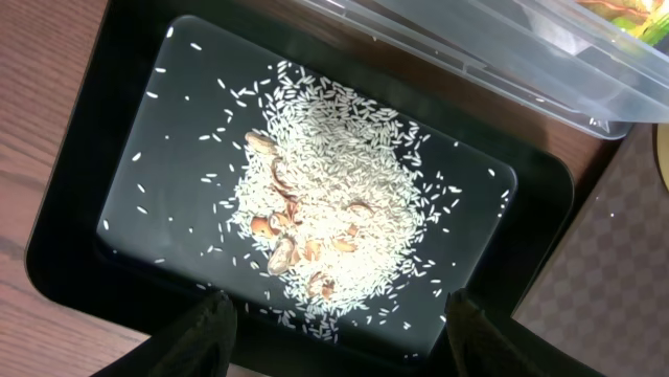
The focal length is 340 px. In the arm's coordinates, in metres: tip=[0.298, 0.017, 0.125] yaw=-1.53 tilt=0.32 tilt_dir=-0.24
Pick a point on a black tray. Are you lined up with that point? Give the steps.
Black tray: pixel (79, 278)
Going straight down, the gripper lands at: (317, 212)
Gap right in the image ≈ -0.144 m
Gap up in the image ≈ -0.037 m
Image right, in the arm's axes = (cos(yaw), sin(yaw)) = (cos(-1.53), sin(-1.53)) = (0.041, -0.999)
Image up, in the arm's axes = (-sin(yaw), cos(yaw)) = (0.999, 0.041)
Move = gap right × image right + gap up × image up = -0.144 × (0.041, -0.999) + (-0.037) × (0.999, 0.041) = (-0.043, 0.142) m
Target = tip + move = (0.298, 0.017) + (-0.043, 0.142) = (0.255, 0.159) m
Length of the move = √((-0.043)² + 0.142²) = 0.148 m
Lined up (within 0.02 m)? 0.148 ≥ 0.02, so no
